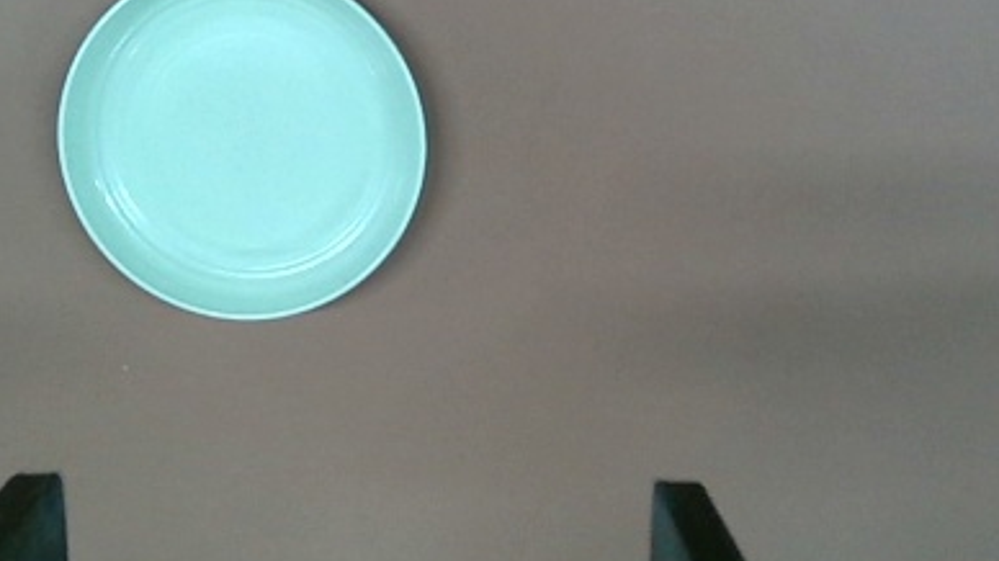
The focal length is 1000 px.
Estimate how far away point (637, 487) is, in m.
0.601
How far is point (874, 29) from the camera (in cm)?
54.7
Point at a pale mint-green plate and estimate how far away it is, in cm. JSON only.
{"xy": [240, 135], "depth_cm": 55.7}
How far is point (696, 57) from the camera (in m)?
0.551
